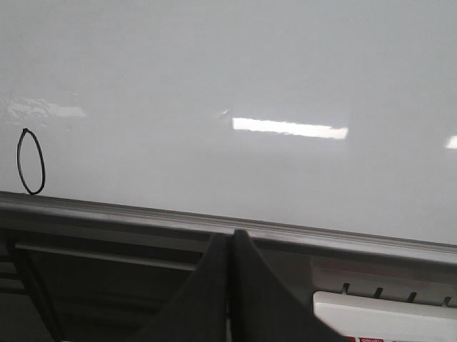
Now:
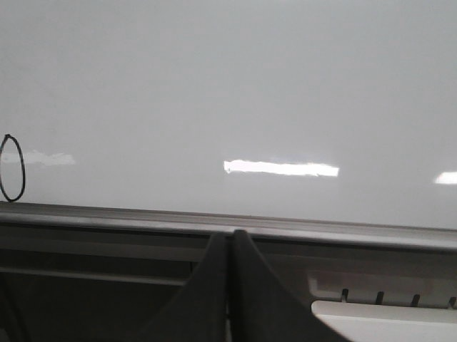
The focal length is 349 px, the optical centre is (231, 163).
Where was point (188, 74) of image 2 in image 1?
[205, 78]
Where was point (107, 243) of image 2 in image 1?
[123, 234]
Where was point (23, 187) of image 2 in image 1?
[43, 181]
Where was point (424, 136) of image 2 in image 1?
[439, 155]
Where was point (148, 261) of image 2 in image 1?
[161, 248]
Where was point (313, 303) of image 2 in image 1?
[314, 294]
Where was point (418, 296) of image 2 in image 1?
[414, 293]
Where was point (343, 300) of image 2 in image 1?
[344, 292]
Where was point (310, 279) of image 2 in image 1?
[314, 273]
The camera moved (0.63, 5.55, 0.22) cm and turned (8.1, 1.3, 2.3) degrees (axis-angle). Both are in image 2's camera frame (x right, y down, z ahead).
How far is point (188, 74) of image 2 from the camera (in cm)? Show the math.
Match in image 1: (205, 78)
Lens distortion: small
With the camera's turn undone = (205, 78) rotated by (-8.1, -1.3, -2.3) degrees = (195, 130)
Disparity in y = 130 - 74 = 56 px
Pixels from centre = 130 - 163 = -33 px
Depth = (focal length · move down - pixels from centre · move ahead) / disparity = (349 · 5.55 - (-33) · 0.22) / 56 = (1936.95 - (-7.26)) / 56 = 1944.21 / 56 = 34.7 cm
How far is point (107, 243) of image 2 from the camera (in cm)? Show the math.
Match in image 1: (123, 234)
Lens distortion: small
With the camera's turn undone = (123, 234) rotated by (-8.1, -1.3, -2.3) degrees = (114, 293)
Disparity in y = 293 - 243 = 50 px
Pixels from centre = 293 - 163 = 130 px
Depth = (focal length · move down - pixels from centre · move ahead) / disparity = (349 · 5.55 - 130 · 0.22) / 50 = (1936.95 - 28.6) / 50 = 1908.35 / 50 = 38.2 cm
